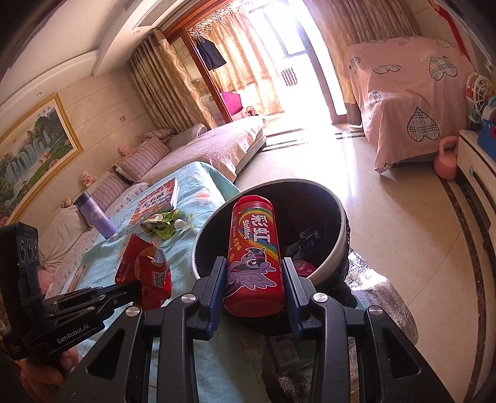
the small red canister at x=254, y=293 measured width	3.2 centimeters.
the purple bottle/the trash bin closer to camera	The trash bin.
